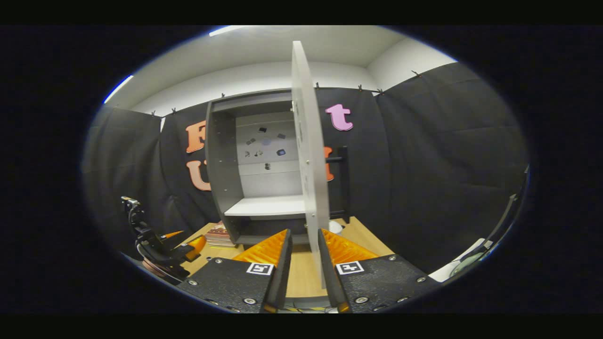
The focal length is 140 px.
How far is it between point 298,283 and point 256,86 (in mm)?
1594

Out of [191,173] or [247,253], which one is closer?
[247,253]

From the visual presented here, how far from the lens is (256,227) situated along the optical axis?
814mm

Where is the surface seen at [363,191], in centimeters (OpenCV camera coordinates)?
(49.2, 10.0, 106.3)

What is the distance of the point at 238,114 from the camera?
65.7 centimetres

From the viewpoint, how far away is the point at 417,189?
845 mm

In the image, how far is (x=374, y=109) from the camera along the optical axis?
3.077 ft

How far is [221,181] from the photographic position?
1.913ft

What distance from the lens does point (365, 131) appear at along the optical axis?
0.978 metres

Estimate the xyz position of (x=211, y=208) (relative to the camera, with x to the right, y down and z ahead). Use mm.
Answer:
(-774, 273, 1014)

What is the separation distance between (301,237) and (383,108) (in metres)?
1.324

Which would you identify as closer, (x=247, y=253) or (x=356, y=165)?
(x=247, y=253)

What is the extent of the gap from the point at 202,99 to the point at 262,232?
1.435m

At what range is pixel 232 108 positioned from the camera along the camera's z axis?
50.2 cm

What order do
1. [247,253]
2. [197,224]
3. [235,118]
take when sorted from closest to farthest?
[247,253]
[235,118]
[197,224]

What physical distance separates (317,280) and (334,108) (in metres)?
1.229

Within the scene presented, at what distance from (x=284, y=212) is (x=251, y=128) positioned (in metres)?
0.618

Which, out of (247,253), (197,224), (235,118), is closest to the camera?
(247,253)

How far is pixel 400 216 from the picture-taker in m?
0.996

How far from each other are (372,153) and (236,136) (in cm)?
100.7

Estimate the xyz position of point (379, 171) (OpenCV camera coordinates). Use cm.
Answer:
(63.6, -9.0, 103.3)

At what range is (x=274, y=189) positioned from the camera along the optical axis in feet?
2.950
